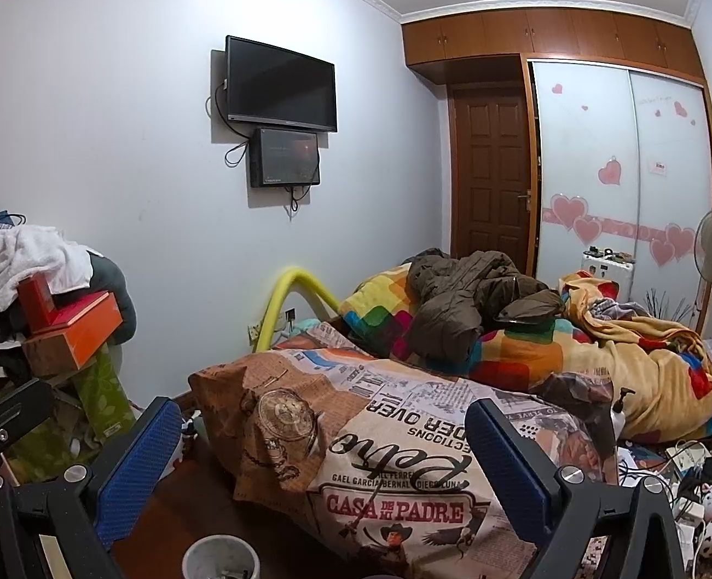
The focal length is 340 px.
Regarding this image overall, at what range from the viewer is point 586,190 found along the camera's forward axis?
188.6 cm

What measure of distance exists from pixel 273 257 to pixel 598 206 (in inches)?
85.55

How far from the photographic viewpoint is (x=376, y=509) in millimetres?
509

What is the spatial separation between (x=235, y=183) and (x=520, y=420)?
1429mm

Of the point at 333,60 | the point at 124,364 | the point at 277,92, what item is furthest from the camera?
the point at 333,60

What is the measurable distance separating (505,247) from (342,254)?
173.5 cm

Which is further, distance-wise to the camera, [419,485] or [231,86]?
[231,86]

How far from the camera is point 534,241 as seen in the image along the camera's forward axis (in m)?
2.233

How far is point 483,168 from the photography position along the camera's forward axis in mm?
2907

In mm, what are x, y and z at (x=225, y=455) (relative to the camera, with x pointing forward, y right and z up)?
(754, -332, -432)

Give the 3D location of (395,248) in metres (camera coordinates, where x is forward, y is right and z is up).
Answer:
(2.631, 0.311, 0.322)

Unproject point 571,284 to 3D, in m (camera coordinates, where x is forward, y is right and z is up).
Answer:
(1.141, 0.858, 0.033)

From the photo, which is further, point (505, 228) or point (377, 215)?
point (505, 228)

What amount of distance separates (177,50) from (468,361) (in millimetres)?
1624

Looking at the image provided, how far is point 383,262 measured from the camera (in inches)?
99.10

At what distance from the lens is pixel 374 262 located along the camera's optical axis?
7.928 feet

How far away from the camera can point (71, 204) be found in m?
0.853

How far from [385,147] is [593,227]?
161.5 centimetres

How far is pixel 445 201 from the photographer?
3228mm

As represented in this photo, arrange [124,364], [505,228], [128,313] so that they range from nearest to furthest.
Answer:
[128,313]
[124,364]
[505,228]

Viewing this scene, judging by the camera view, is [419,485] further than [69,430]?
No

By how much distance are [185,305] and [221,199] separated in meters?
0.498

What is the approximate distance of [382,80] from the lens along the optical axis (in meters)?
2.173
